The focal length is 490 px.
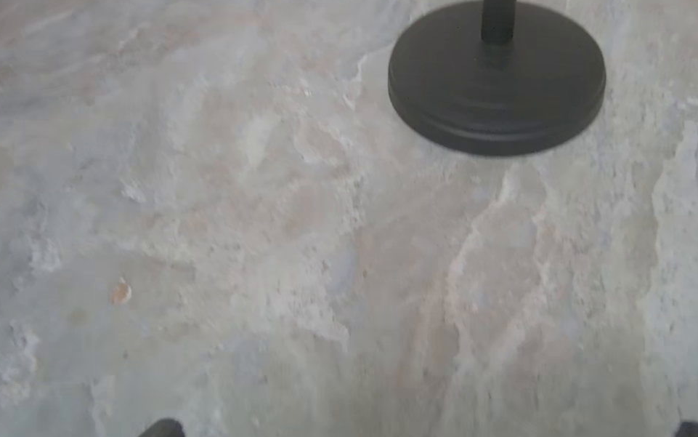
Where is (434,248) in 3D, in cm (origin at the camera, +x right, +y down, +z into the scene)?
(3.6, 1.1, 20.1)

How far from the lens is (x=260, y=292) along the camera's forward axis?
20.4cm

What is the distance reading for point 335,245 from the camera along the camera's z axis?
21.1cm

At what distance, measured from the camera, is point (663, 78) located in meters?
0.24

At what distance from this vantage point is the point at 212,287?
0.688 feet

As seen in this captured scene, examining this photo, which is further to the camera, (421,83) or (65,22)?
(65,22)

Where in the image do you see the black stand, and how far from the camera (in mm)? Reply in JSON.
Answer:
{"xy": [496, 78], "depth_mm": 230}

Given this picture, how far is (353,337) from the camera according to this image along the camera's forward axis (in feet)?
0.61

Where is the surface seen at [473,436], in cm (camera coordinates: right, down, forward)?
(4.1, 6.4, 15.9)

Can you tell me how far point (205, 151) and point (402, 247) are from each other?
0.379ft

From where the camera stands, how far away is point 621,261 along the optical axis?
0.18 metres

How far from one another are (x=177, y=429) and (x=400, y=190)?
0.469 ft

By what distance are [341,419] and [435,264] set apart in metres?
0.06

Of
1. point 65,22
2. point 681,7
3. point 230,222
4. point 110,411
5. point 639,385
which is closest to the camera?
point 639,385

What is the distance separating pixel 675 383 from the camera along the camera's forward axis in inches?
6.06

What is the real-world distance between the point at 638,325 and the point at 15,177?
0.29m

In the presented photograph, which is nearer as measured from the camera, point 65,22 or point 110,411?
point 110,411

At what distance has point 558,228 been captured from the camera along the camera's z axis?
0.20 metres
